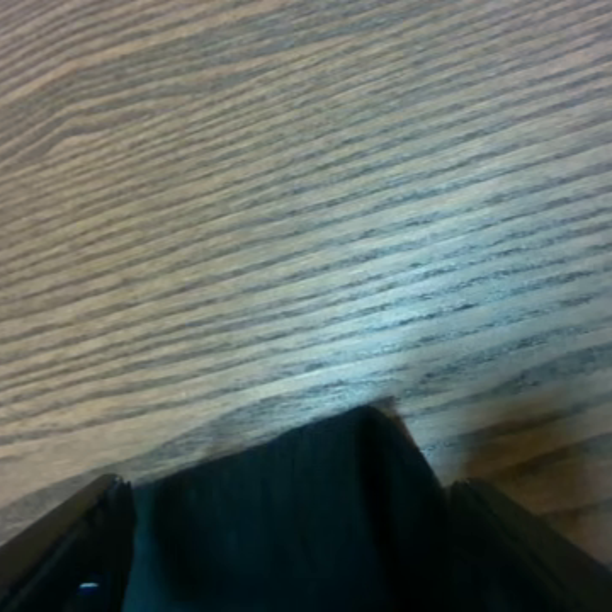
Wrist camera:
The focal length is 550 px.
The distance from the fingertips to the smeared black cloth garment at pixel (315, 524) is 2.2 cm.
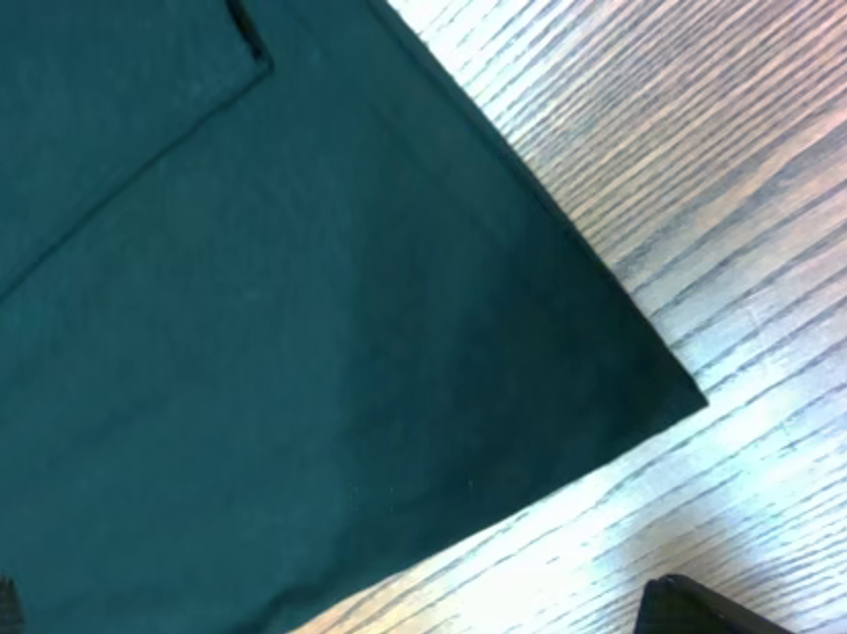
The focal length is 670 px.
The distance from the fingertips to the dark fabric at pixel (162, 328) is 17.4 cm.
